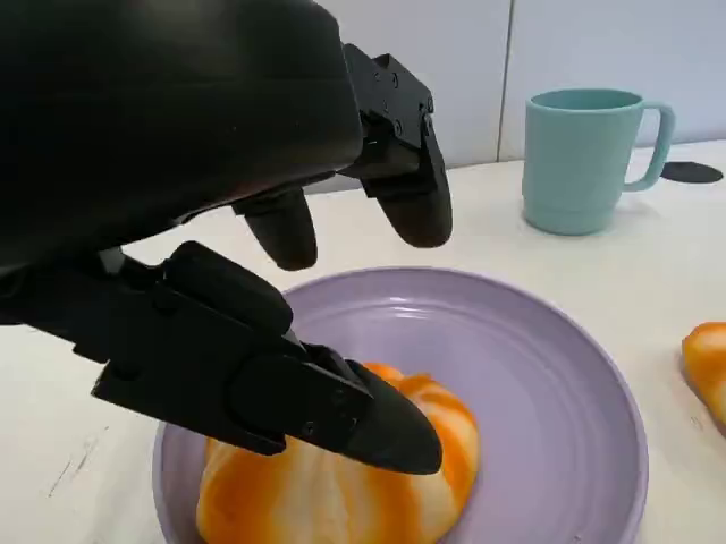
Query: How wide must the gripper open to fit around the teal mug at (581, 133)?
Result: 104 millimeters.
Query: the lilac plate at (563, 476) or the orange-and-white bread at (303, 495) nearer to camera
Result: The orange-and-white bread.
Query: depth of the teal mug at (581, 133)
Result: 312 millimeters.
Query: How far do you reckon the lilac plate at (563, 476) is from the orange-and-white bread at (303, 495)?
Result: 106 millimeters.
